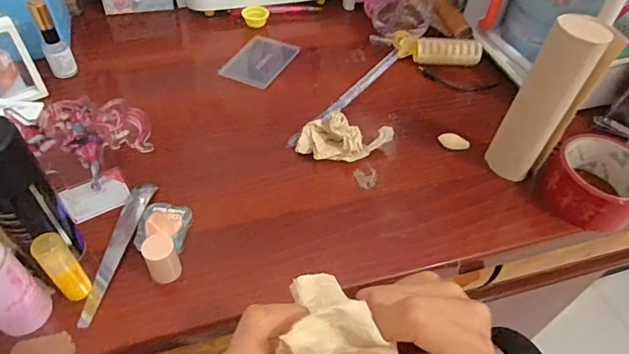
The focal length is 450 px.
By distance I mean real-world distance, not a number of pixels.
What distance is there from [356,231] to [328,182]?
0.197 ft

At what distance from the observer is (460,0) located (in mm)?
673

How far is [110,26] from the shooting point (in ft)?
2.145

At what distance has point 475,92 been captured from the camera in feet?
1.848

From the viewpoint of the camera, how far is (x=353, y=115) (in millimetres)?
515

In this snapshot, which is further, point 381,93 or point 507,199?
point 381,93

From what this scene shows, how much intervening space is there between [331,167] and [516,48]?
0.356 metres

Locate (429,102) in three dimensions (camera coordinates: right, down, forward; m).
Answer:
(0.140, -0.090, 0.540)

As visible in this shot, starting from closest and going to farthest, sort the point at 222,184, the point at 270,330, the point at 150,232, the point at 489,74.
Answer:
the point at 270,330 → the point at 150,232 → the point at 222,184 → the point at 489,74

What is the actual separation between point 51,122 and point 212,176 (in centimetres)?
15.1

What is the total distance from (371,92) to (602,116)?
278mm

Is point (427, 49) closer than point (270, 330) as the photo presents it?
No

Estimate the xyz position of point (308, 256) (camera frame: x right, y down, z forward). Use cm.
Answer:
(-0.5, 7.4, 41.6)

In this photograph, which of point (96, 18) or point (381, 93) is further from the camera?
point (96, 18)

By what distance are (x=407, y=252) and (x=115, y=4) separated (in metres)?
0.525

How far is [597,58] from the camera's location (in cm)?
36.2

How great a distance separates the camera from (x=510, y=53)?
622mm

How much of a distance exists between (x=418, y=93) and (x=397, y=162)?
0.121m

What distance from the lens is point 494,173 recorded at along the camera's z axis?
1.565ft

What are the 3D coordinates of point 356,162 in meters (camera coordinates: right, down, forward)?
(0.045, -0.015, 0.478)

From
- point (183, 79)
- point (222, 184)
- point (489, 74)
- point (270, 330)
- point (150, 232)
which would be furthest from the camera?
point (183, 79)

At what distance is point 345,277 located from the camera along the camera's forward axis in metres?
0.406

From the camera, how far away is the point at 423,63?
59.0 cm
